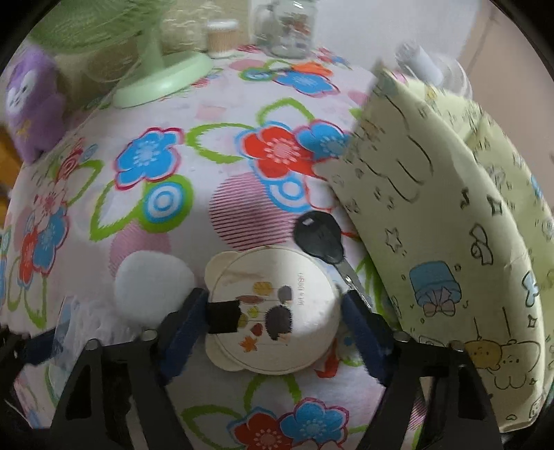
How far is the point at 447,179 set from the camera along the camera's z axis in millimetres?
57

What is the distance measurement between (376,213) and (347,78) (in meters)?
0.28

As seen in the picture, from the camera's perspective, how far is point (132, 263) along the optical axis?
0.339ft

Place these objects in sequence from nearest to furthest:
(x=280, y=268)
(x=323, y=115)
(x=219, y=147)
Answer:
(x=280, y=268), (x=219, y=147), (x=323, y=115)

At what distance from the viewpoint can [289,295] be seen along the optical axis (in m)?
0.11

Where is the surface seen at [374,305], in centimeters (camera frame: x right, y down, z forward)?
(6.3, 4.3, 11.9)

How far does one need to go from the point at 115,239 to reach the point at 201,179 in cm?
8.1

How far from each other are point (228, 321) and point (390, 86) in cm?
13.9

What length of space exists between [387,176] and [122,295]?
0.507 feet

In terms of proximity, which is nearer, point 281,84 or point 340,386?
point 340,386

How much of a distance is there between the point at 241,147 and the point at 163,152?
73 mm

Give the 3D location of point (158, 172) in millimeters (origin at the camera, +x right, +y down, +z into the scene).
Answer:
(-97, -54, 152)

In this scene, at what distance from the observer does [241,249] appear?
0.13 meters

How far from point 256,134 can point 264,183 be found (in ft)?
0.19

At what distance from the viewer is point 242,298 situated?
112 millimetres

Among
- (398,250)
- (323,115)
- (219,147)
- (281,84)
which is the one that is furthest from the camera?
(281,84)

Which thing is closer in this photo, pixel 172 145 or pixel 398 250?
pixel 398 250

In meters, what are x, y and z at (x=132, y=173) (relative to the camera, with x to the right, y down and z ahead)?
(-0.126, -0.055, 0.151)

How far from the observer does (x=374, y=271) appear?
129 mm

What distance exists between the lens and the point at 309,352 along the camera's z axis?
101 mm

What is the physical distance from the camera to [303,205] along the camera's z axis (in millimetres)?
145

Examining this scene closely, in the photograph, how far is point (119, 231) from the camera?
0.422ft

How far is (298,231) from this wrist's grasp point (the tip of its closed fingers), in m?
0.04

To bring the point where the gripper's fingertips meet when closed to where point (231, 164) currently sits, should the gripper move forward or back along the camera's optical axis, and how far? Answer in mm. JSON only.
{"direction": "forward", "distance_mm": 28}

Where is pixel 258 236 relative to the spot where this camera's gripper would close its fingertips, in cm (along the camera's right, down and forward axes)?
(-1.1, -3.7, 0.5)

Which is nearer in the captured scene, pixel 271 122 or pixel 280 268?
pixel 280 268

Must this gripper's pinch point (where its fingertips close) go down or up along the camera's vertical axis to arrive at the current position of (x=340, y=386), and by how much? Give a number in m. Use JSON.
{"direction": "down", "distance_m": 0.051}
